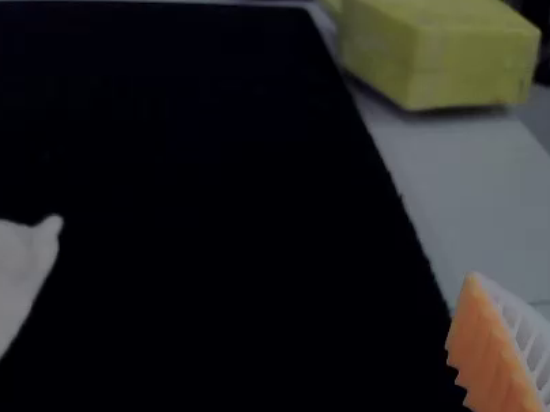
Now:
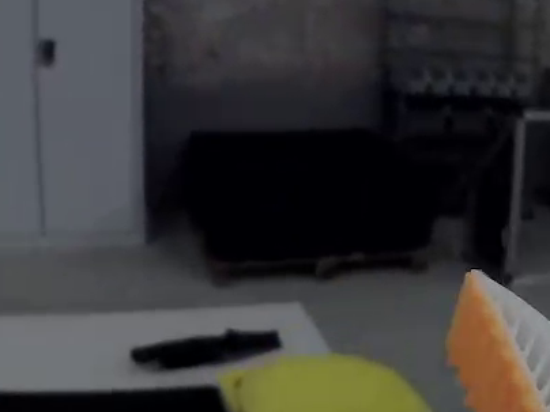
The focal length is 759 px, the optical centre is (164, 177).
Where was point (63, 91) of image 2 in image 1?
out of view
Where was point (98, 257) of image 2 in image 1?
out of view
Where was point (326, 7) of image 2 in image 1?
out of view
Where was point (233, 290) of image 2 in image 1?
hidden
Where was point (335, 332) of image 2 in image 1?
hidden
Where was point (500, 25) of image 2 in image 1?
out of view
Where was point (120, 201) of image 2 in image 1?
out of view
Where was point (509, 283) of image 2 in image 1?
out of view
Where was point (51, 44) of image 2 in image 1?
out of view
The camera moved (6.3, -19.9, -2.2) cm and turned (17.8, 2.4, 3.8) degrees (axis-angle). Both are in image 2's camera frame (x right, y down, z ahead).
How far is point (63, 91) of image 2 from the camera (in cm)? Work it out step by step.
Match in image 1: out of view, so can't triangulate
Depth ~ 352.1 cm
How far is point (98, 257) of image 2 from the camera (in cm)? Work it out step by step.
Match in image 1: out of view, so can't triangulate
Depth ~ 359.6 cm
